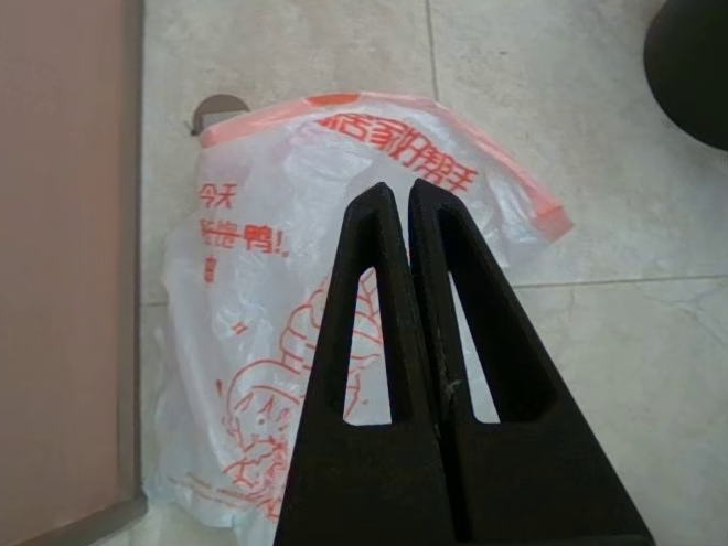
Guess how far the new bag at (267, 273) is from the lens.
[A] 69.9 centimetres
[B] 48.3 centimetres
[B] 48.3 centimetres
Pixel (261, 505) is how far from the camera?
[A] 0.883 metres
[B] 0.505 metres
[B] 0.505 metres
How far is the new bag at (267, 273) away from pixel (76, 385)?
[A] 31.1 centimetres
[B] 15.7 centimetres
[B] 15.7 centimetres
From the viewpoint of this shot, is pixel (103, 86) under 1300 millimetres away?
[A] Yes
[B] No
[A] Yes
